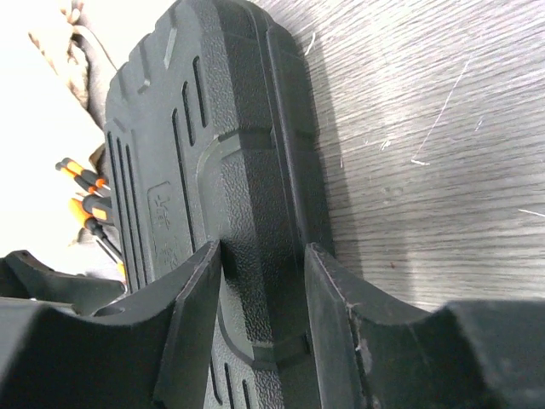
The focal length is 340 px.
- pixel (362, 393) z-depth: 6.6cm
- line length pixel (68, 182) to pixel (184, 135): 39.2cm
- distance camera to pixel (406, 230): 15.2cm
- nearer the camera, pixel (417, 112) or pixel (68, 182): pixel (417, 112)
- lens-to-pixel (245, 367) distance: 13.6cm
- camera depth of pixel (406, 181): 15.0cm
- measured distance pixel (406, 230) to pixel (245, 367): 9.2cm
